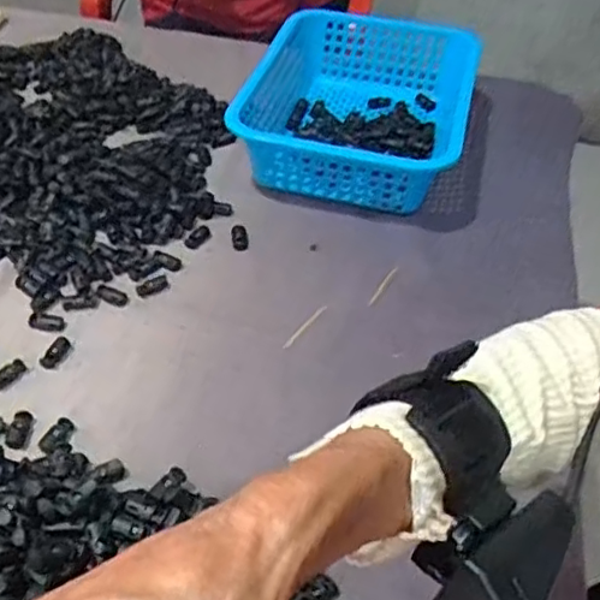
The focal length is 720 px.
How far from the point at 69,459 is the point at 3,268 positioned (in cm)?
22.8

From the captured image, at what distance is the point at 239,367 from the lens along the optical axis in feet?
1.849

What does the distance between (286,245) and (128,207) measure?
15.4 centimetres

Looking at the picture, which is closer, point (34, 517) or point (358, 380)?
point (34, 517)

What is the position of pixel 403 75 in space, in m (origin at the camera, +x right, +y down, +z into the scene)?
(0.125, -0.273, 0.894)

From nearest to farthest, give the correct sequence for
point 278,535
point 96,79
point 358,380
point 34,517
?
1. point 278,535
2. point 34,517
3. point 358,380
4. point 96,79

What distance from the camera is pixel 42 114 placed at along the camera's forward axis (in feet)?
2.520

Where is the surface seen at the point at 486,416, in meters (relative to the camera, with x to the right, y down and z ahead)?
(0.070, 0.044, 0.275)

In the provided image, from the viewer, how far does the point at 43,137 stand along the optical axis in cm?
74.6

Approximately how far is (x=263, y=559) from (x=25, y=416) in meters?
0.363

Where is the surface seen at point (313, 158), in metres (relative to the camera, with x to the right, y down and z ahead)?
(0.012, -0.132, 0.678)

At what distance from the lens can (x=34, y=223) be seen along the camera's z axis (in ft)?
2.183

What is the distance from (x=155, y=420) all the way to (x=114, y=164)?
29.1 cm

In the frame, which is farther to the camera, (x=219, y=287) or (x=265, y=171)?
(x=265, y=171)

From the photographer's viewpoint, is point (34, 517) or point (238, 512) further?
point (34, 517)

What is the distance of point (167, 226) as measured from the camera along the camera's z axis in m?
0.668

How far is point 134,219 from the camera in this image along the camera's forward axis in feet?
2.209

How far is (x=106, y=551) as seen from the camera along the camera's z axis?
0.431m

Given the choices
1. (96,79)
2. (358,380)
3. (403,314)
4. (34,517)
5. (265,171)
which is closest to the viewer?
(34,517)

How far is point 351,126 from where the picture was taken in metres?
0.811

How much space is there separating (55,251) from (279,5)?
0.617 metres

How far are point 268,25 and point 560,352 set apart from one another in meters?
0.945

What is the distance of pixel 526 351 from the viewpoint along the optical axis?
306 mm
